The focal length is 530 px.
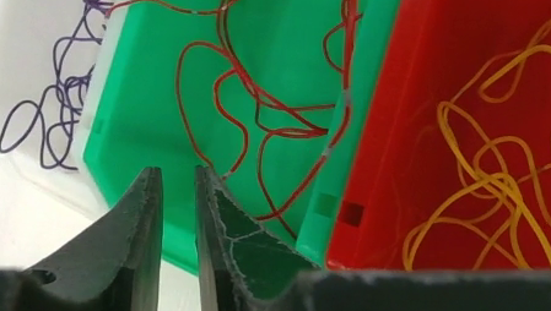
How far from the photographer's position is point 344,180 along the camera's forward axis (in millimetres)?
174

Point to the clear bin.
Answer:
(20, 41)

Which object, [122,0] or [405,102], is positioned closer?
[405,102]

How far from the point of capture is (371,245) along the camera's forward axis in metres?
0.173

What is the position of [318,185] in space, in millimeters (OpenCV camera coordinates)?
(13, 9, 177)

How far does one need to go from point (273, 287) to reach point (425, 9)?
0.401 feet

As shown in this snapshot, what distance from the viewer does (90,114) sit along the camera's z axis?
0.233m

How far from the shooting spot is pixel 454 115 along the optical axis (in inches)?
7.91

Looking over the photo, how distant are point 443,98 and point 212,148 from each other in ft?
0.434

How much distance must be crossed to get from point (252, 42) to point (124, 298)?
235mm

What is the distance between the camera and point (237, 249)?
0.088 meters

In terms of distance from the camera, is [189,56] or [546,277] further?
[189,56]

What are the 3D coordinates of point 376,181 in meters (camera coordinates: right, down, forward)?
(0.029, 0.007, 0.167)

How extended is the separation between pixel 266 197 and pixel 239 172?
24 millimetres

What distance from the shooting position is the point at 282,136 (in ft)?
0.882

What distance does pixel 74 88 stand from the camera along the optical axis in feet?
1.113

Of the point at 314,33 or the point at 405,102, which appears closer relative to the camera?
the point at 405,102

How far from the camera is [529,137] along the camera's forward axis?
215mm
